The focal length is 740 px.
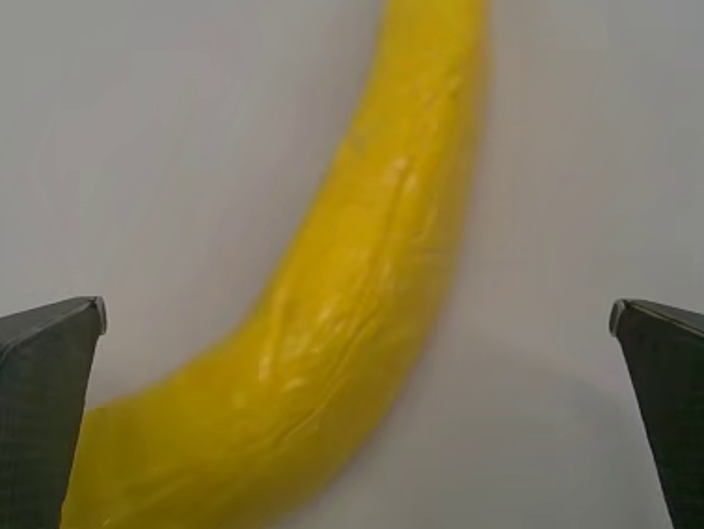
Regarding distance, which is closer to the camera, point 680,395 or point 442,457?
point 680,395

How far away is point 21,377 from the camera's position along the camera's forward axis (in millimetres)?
71

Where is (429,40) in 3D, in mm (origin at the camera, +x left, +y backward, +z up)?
(-14, -135, 41)

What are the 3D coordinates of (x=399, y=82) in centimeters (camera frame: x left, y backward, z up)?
(-0.8, -13.0, 3.2)

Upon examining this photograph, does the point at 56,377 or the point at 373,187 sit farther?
the point at 373,187

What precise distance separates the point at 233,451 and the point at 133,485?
0.046 feet

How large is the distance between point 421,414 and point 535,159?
0.06 metres

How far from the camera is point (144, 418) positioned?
10.2 centimetres

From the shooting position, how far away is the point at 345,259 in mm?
112

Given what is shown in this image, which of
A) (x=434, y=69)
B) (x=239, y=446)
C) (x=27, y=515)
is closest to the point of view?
(x=27, y=515)

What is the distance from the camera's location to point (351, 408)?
112 millimetres

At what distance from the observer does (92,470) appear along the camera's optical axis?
3.86 inches

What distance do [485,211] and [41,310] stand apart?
0.281 feet

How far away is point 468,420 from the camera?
12.2cm

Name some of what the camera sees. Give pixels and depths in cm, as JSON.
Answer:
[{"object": "banana", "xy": [313, 349], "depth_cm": 10.6}]

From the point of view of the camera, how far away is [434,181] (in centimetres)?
12.2

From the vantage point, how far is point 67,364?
0.09m

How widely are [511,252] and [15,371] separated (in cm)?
9.3
